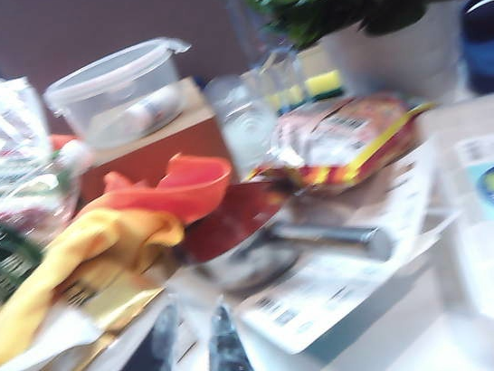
<question>Along the gripper's pointing direction, would the metal ice scoop @ column 255, row 266 lie beyond a 38 centimeters advance? (yes/no)</question>
<answer>No.</answer>
<question>Lateral shift needed to align the end effector with the red bowl @ column 186, row 185?</question>
<answer>Relative to the jaws, the side-to-side position of the red bowl @ column 186, row 185 is 3.8 centimeters to the left.</answer>
<question>How far must I push the gripper forward so the fingertips line up with the red bowl @ column 186, row 185?</question>
<answer>The axial distance from the jaws to the red bowl @ column 186, row 185 is 24.9 centimeters.</answer>
<question>In the left-right direction, how far is the metal ice scoop @ column 255, row 266 from the fingers?</question>
<answer>Relative to the jaws, the side-to-side position of the metal ice scoop @ column 255, row 266 is 2.4 centimeters to the right.</answer>
